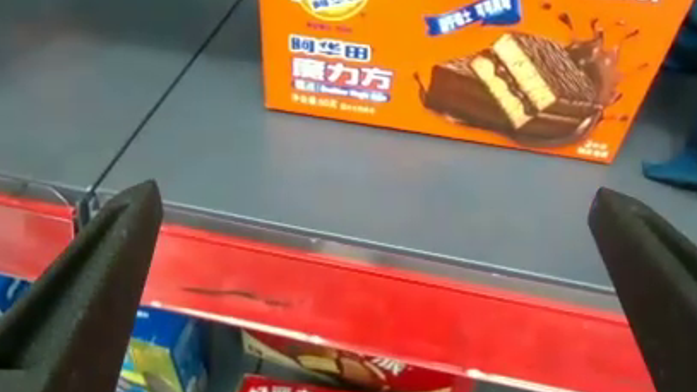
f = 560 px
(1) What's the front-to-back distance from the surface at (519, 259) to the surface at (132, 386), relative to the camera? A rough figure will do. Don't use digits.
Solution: Thirty-four centimetres
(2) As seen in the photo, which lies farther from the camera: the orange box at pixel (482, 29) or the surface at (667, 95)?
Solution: The surface at (667, 95)
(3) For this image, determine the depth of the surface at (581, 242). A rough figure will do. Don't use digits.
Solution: Twenty-four centimetres
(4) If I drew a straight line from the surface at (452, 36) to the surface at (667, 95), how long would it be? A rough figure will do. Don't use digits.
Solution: Seventeen centimetres
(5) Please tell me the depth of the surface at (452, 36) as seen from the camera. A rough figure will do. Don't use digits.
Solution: Twenty-five centimetres
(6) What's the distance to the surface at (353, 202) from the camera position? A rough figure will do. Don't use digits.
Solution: Twenty-five centimetres
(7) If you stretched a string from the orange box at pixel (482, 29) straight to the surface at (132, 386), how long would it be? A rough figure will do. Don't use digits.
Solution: Fifty-one centimetres
